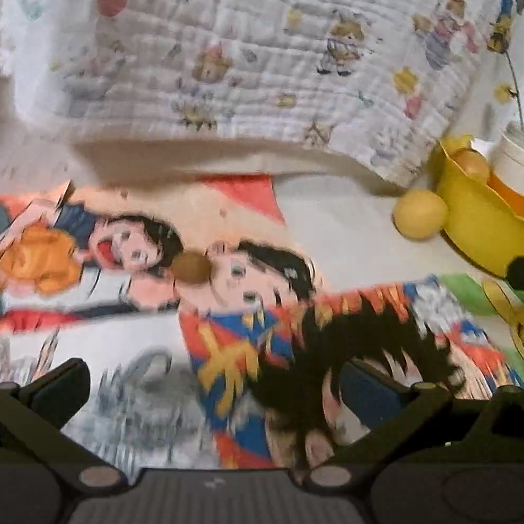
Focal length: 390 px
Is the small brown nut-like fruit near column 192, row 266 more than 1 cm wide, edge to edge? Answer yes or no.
Yes.
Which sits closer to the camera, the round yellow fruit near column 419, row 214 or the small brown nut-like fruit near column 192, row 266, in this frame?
The small brown nut-like fruit.
